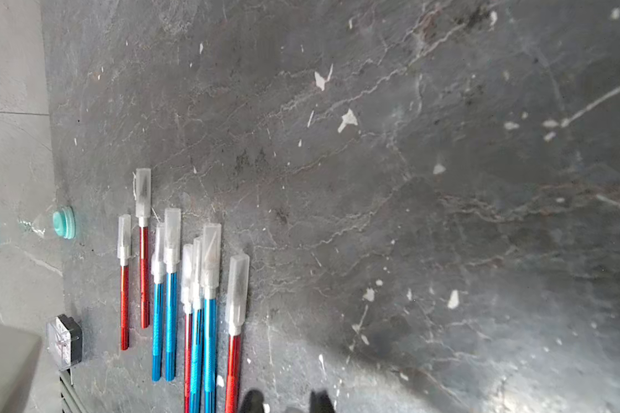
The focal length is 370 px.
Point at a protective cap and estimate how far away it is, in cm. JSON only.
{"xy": [238, 263], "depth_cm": 22.3}
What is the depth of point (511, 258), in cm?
12.3
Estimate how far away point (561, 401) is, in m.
0.116
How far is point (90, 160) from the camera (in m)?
0.450
